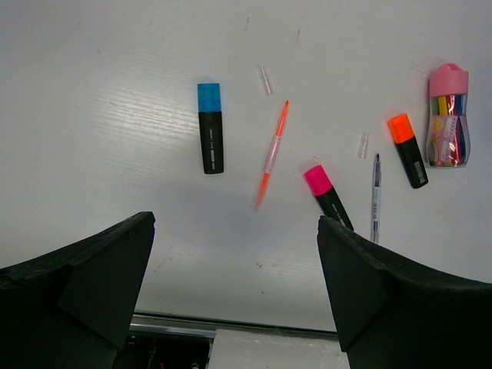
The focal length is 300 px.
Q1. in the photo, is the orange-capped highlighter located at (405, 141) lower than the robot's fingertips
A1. no

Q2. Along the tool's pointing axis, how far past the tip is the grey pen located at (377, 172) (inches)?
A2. 7.8

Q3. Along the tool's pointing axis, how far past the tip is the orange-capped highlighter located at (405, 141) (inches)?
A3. 8.6

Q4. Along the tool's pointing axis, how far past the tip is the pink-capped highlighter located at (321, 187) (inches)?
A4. 6.4

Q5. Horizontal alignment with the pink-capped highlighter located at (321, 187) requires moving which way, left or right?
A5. right

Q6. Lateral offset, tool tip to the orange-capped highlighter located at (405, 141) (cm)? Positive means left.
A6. -21.6

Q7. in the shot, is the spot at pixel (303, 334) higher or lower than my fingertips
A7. lower

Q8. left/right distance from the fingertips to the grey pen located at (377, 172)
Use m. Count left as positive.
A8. -0.184

